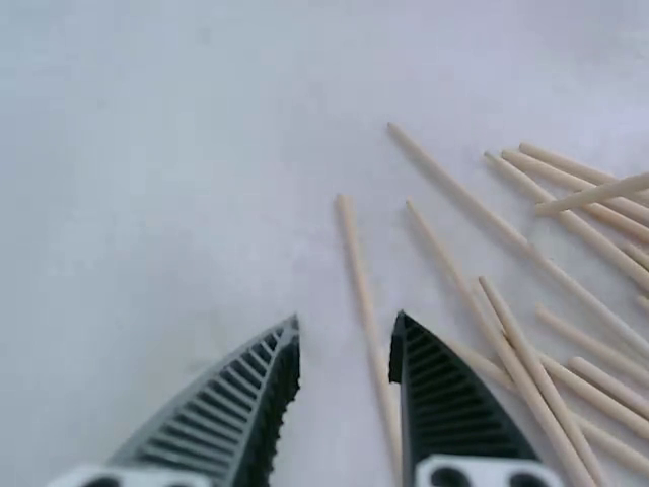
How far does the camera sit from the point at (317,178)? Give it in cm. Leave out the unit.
20.7

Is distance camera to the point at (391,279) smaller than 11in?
Yes.

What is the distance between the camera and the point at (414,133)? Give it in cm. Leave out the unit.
20.7

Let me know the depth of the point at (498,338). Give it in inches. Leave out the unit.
6.5

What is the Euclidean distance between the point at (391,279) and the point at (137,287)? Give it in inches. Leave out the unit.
4.3

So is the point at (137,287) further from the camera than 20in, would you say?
No.

